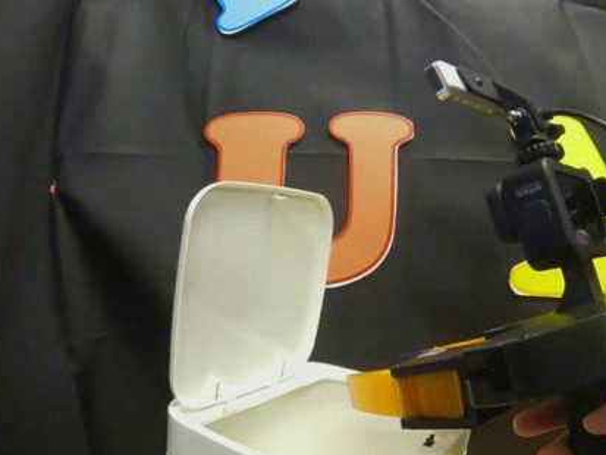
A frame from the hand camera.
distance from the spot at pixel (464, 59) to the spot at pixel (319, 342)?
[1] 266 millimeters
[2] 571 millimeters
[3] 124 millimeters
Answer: 2
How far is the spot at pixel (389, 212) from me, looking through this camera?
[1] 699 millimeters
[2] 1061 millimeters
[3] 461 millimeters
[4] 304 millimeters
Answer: 1
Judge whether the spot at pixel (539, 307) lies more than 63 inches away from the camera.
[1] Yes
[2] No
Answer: 2
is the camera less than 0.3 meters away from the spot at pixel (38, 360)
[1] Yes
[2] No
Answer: 2
